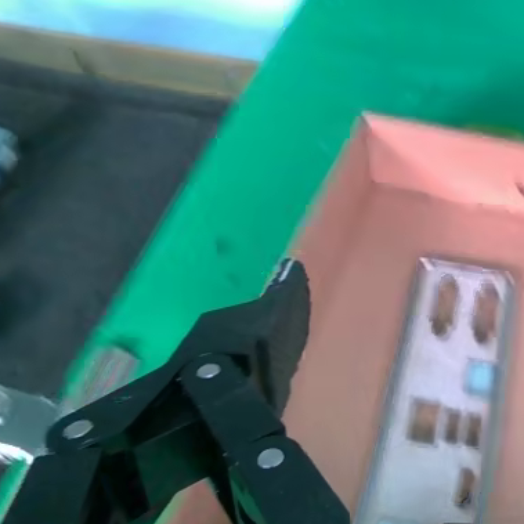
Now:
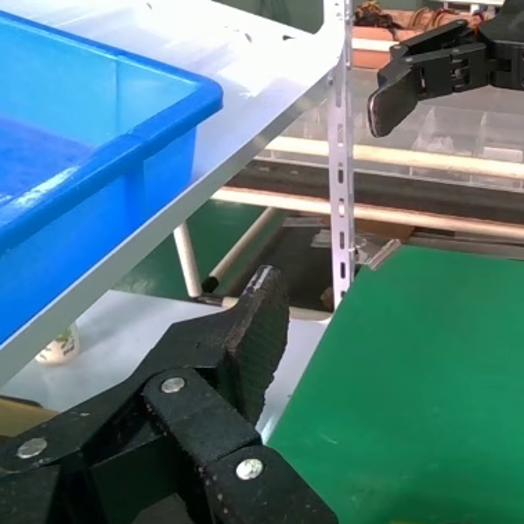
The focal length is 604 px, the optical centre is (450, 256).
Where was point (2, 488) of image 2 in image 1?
on the gripper
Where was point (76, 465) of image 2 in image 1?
on the gripper
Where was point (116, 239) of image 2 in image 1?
out of view
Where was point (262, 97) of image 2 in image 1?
out of view
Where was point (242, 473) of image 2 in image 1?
on the gripper
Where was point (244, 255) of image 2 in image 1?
out of view
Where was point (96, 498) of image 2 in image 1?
on the gripper
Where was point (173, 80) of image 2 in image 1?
out of view
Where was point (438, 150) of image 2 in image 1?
out of view
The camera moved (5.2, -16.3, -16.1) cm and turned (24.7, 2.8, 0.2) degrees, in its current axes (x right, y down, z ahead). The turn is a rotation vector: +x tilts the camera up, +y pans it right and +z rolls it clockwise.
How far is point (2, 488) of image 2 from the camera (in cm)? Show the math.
Match in image 1: it moves with the camera, so can't triangulate
Depth by eye ≈ 8.4 cm
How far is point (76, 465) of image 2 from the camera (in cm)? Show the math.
Match in image 1: it moves with the camera, so can't triangulate
Depth by eye ≈ 9.3 cm
